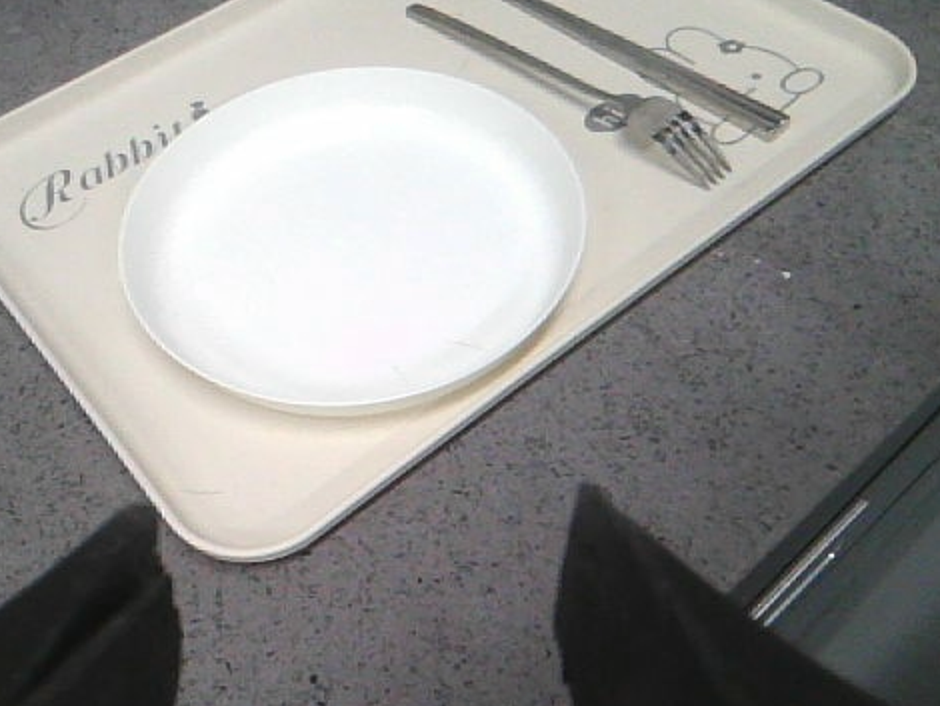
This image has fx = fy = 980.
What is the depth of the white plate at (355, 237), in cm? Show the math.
True size ≈ 18.0 cm
Edge pixels: (121, 241), (583, 241)
Apparent size = 583 − 121 = 462 px
Distance from the camera = focal length × true size / apparent size = 980 × 18.0 / 462 = 38.2 cm
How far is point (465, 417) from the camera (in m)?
0.339
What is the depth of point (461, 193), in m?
0.409
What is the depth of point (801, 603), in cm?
31.0
